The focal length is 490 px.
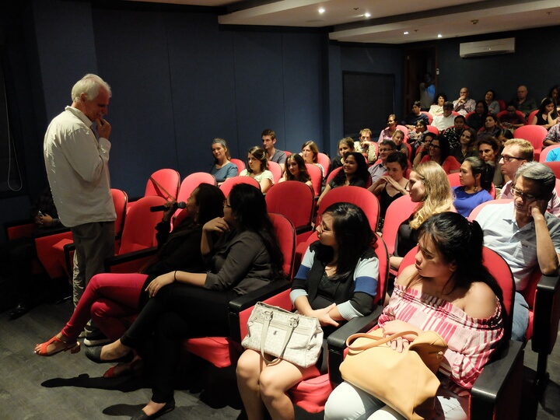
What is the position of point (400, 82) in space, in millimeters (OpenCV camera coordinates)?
(2790, -2970, 11266)

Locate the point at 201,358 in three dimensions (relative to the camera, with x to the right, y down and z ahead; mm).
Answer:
(-466, 887, 2891)

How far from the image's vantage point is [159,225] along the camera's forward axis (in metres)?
3.21

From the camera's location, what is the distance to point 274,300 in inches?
93.7

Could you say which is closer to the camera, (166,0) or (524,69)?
(166,0)

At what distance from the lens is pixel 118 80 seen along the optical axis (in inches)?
231

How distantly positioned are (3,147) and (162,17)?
8.44ft

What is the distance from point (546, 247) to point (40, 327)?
3.29m

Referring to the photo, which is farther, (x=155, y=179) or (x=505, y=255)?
(x=155, y=179)

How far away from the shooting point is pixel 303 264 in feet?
7.87

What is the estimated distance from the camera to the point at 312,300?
7.51 ft

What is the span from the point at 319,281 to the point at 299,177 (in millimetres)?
2522

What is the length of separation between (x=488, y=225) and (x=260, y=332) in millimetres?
1315

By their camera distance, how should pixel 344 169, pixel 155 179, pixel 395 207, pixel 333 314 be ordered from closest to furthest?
pixel 333 314, pixel 395 207, pixel 344 169, pixel 155 179

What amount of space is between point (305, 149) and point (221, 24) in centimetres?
258

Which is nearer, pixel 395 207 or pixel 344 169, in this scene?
pixel 395 207

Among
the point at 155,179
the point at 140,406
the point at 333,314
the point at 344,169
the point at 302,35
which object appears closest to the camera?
the point at 333,314

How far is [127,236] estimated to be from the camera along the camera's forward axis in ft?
11.8

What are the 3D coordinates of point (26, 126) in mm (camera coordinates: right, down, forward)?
(-2600, -856, 4969)

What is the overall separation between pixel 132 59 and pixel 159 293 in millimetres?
4322

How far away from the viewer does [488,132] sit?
684 cm

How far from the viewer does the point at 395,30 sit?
27.7 ft

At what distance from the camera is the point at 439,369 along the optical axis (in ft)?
5.70
